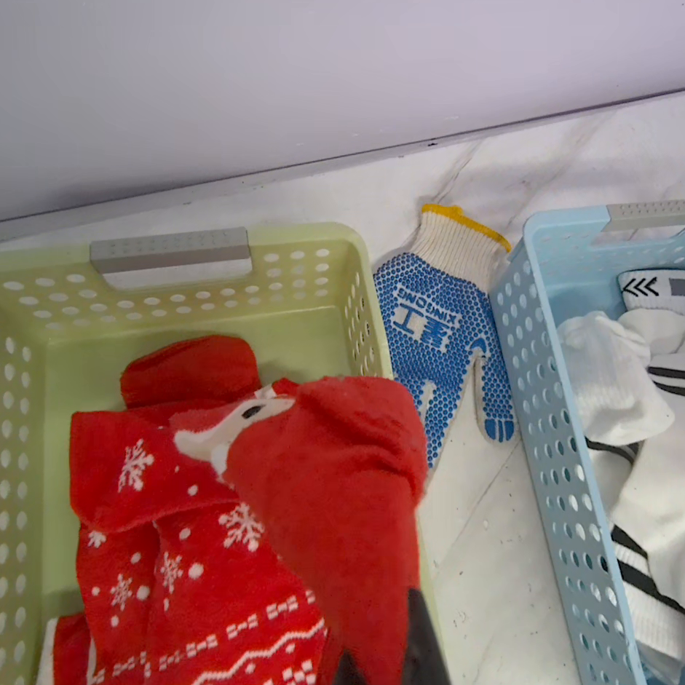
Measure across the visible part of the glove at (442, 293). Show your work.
Physical size ≈ 16.1 cm
Edges: (440, 206), (446, 430)
Apparent size = sqrt((446 - 440)^2 + (430 - 206)^2) = 224 px
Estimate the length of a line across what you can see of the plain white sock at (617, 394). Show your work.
Physical size ≈ 8.7 cm
Edges: (588, 314), (634, 441)
Apparent size = sqrt((634 - 588)^2 + (441 - 314)^2) = 135 px
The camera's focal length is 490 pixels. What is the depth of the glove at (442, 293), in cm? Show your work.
Distance = focal length * physical size / apparent size = 490 * 16.1 / 224 = 35.2 cm
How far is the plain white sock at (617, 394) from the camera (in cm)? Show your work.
Distance = focal length * physical size / apparent size = 490 * 8.7 / 135 = 31.6 cm
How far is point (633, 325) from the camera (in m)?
0.376
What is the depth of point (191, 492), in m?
0.215
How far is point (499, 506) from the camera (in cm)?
33.2
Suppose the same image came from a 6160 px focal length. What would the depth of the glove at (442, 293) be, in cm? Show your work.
Distance = focal length * physical size / apparent size = 6160 * 16.1 / 224 = 442.8 cm
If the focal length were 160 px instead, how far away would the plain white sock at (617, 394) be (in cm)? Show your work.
Distance = focal length * physical size / apparent size = 160 * 8.7 / 135 = 10.3 cm
